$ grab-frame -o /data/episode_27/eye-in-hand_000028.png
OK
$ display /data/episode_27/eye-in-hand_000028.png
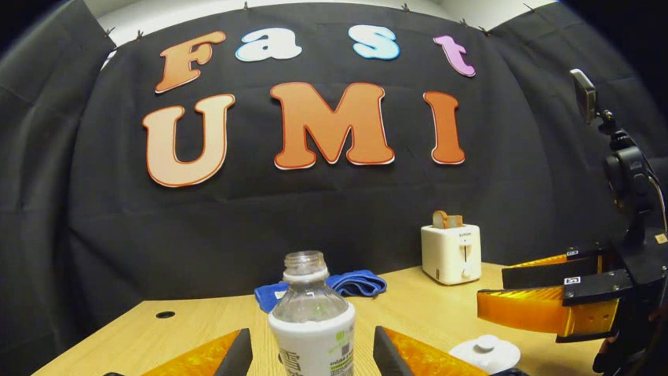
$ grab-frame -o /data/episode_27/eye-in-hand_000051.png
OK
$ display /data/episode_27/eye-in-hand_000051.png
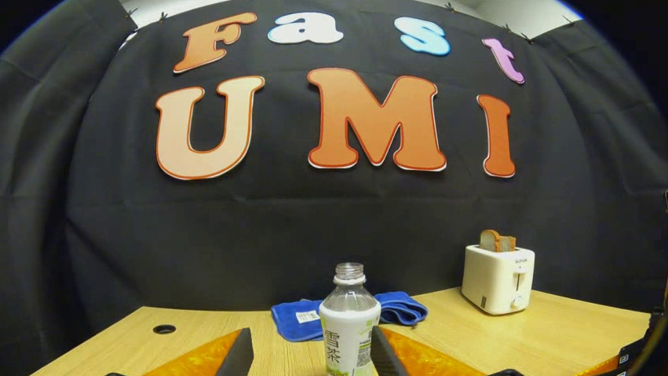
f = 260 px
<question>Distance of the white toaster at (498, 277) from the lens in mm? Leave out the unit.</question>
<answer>426</answer>
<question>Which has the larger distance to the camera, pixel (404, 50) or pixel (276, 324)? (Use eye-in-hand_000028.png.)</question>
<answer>pixel (404, 50)</answer>
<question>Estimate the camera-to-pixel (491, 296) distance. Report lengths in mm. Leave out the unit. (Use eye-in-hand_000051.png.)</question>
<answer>429</answer>
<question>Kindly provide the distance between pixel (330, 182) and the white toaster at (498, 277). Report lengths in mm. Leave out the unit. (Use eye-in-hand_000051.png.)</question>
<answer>443</answer>
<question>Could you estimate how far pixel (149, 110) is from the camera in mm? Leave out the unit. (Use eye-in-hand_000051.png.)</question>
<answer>526</answer>
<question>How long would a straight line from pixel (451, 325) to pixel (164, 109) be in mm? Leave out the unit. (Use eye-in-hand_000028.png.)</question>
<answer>969</answer>
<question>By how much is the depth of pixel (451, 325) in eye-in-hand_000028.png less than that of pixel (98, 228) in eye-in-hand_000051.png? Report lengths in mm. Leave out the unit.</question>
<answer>97</answer>
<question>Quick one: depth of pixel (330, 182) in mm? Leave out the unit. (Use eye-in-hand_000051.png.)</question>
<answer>548</answer>
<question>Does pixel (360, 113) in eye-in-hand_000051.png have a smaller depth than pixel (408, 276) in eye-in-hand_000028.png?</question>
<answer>Yes.</answer>
